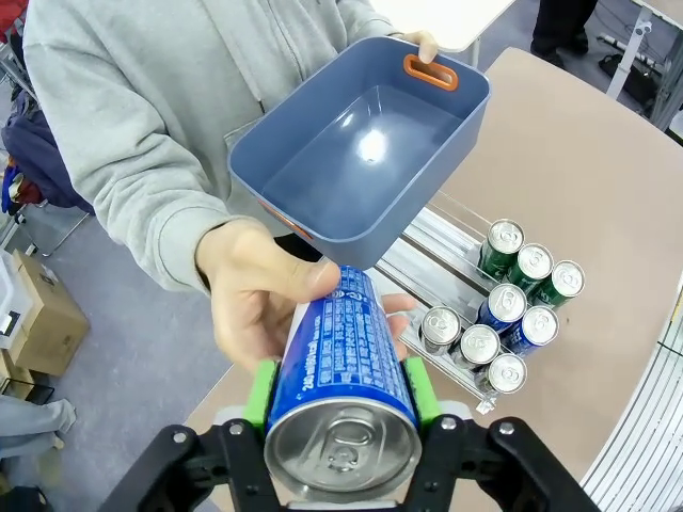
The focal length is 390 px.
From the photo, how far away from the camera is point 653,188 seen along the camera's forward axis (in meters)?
0.615

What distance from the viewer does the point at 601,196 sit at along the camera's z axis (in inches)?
24.84

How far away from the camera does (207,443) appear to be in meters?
0.098

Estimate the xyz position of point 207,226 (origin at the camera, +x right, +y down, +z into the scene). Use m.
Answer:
(-0.101, -0.024, 0.274)

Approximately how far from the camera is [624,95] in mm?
1725

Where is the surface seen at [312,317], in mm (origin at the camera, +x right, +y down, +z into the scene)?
(-13, 24, 154)

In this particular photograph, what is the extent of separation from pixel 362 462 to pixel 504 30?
8.921ft

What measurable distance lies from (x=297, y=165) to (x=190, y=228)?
0.239 metres

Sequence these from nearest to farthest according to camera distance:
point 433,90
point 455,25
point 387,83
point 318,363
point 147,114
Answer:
point 318,363 → point 147,114 → point 433,90 → point 387,83 → point 455,25

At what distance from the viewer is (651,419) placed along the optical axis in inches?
22.54

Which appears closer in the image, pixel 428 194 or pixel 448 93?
pixel 428 194

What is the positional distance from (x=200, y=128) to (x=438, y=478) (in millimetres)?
474

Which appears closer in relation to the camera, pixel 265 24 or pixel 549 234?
pixel 265 24

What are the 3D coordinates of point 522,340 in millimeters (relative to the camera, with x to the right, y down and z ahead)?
(234, 108, 458)

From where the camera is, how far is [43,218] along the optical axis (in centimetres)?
212.4

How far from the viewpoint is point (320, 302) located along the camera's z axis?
0.547 feet

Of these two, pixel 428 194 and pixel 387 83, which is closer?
pixel 428 194

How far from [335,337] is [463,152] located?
0.362m

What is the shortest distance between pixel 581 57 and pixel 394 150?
2343 millimetres

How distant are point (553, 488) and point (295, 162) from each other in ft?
1.551

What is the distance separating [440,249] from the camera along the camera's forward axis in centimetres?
64.6

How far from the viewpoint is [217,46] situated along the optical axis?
396 mm

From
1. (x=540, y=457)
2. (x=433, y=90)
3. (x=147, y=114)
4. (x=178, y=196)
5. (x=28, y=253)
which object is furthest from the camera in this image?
(x=28, y=253)
